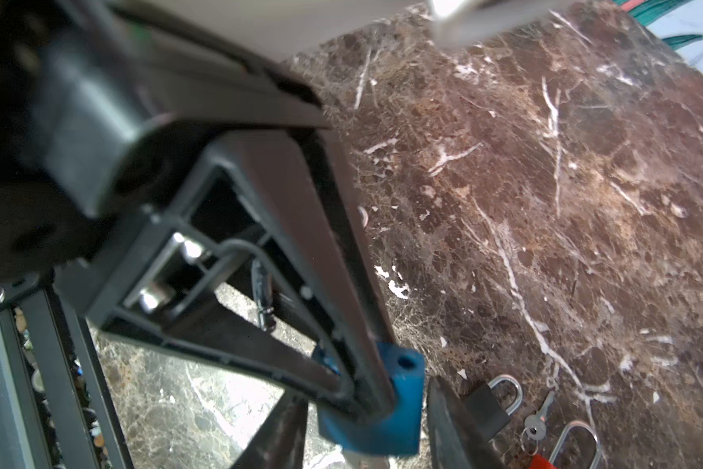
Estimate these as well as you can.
Of two statements, 'the key at [535, 429] is left of the centre' and 'the key at [535, 429] is right of the centre', which is false, the first or the second?
=> The first
Pushing it away from the image centre, which direction does the black padlock at [492, 417] go: right or left?
=> Right
If the gripper swept sideways toward the key at [535, 429], which of its sides, left or right, would the gripper reach first, as seen from the camera?
=> Left
